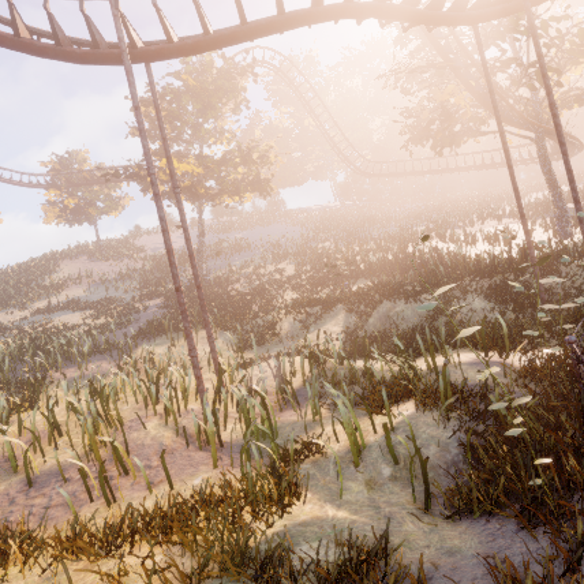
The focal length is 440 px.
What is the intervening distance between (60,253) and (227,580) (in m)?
56.1

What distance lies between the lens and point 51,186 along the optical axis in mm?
46784

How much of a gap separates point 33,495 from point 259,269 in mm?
26661

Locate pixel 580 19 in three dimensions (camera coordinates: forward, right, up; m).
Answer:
(26.69, 18.78, 17.74)

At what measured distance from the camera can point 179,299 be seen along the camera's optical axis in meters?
9.41

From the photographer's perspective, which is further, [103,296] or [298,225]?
[298,225]

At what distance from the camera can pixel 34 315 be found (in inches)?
1281

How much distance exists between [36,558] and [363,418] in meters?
5.23

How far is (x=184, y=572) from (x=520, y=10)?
15410 millimetres

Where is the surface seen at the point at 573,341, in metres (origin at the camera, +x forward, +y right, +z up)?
(6.48, 4.23, -0.73)

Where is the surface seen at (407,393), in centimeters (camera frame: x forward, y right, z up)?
(869, 228, -197)

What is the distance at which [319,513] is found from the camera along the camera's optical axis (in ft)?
17.4

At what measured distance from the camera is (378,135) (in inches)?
3004

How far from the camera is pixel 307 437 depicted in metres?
7.59

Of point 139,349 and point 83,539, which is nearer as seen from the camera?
point 83,539

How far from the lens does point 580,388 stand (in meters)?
6.02

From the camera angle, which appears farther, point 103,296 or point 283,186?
point 283,186

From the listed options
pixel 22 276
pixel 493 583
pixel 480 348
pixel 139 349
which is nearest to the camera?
pixel 493 583

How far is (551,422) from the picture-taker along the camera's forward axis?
5.62 m

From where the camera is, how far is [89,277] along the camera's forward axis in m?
42.4

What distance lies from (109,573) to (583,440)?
555 centimetres

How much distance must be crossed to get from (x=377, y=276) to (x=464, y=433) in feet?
58.8

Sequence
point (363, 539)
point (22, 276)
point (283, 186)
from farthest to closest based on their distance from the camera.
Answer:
point (283, 186)
point (22, 276)
point (363, 539)
